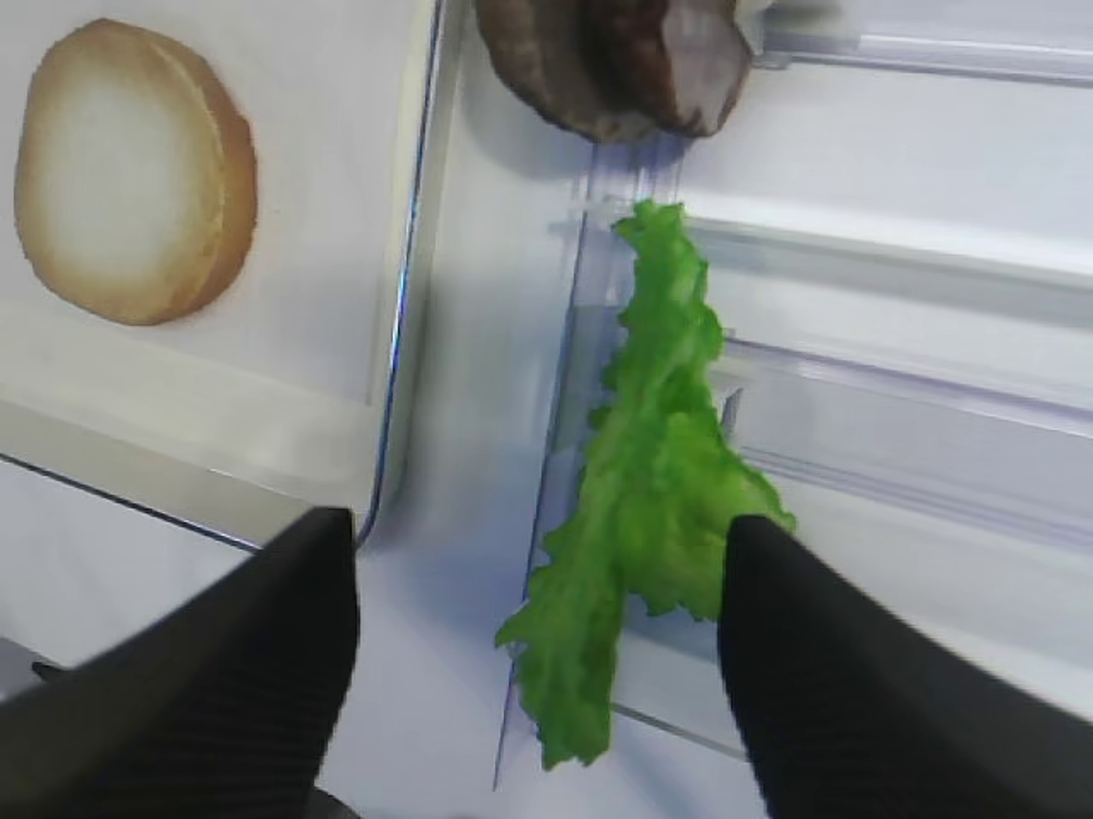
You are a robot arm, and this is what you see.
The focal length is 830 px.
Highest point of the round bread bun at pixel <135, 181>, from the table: 21 millimeters
